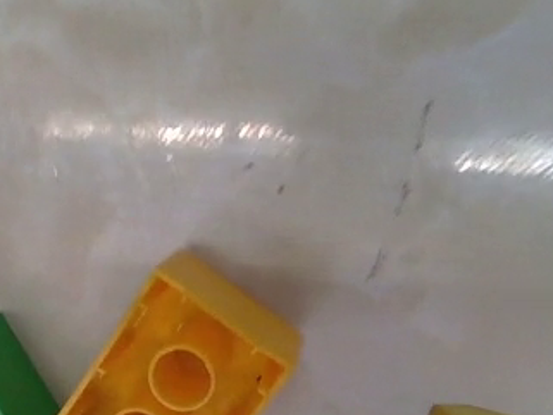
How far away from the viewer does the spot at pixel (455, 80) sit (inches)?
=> 5.5
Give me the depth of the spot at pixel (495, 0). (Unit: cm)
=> 13.6
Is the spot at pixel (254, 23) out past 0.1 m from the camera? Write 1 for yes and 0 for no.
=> 1
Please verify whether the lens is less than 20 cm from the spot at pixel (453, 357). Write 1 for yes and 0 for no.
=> 1
